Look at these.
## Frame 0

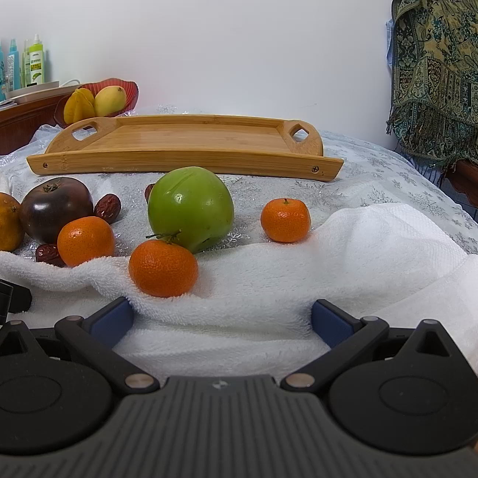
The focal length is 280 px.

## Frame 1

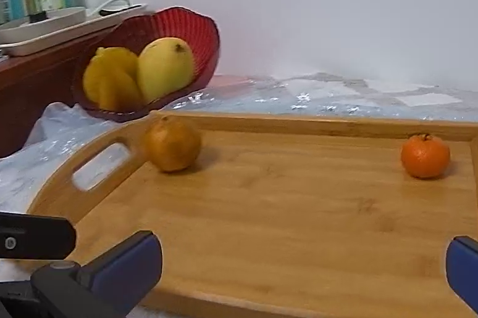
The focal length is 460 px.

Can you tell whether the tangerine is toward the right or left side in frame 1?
right
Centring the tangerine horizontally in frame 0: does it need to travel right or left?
right
